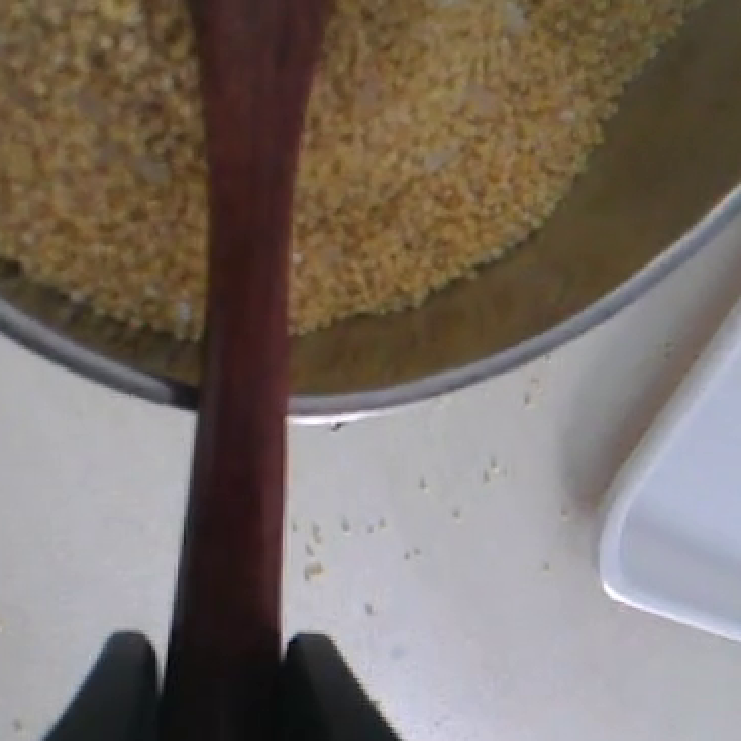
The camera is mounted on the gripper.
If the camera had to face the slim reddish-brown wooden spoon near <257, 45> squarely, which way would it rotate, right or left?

left

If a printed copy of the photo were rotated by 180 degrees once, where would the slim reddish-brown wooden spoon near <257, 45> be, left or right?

right

